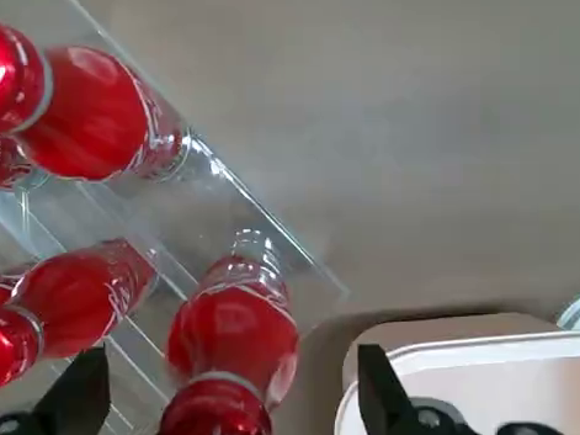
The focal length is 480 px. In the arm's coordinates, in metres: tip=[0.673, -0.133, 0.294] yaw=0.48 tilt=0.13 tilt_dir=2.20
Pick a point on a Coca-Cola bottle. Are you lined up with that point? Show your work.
Coca-Cola bottle: pixel (224, 381)
Spot straight below the gripper: (236, 352)
Offset right in the picture ≈ 0.000 m
Offset up in the picture ≈ 0.006 m (as if seen from straight overhead; perspective puts the point's pixel below the landing spot)
Picture right, in the arm's axes = (cos(yaw), sin(yaw)) = (cos(0.48), sin(0.48)) = (0.887, 0.462)
Picture up, in the arm's axes = (-sin(yaw), cos(yaw)) = (-0.462, 0.887)
Move = offset right × picture right + offset up × picture up = 0.000 × (0.887, 0.462) + 0.006 × (-0.462, 0.887) = (-0.003, 0.005) m
Target = tip + move = (0.673, -0.133) + (-0.003, 0.005) = (0.670, -0.128) m
Length of the move = √((-0.003)² + 0.005²) = 0.006 m
Lined up (within 0.02 m)? 0.006 < 0.02, so yes
